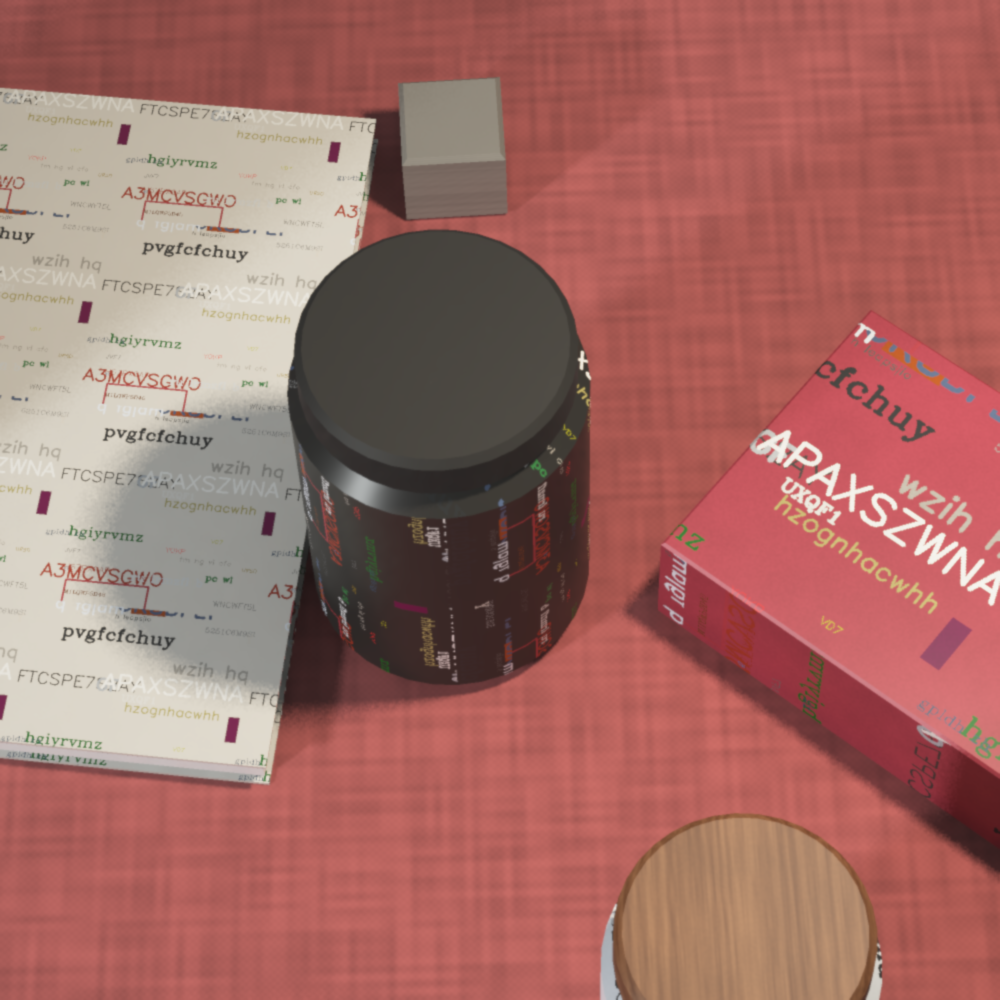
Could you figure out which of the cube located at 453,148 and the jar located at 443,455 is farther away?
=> cube
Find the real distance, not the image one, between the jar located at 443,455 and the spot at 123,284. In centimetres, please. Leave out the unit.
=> 18.6
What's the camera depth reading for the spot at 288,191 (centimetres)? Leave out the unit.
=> 90.6
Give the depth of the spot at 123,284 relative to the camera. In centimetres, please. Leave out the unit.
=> 89.1
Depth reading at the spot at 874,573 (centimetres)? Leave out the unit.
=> 80.9
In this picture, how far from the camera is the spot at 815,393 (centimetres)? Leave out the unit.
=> 83.6
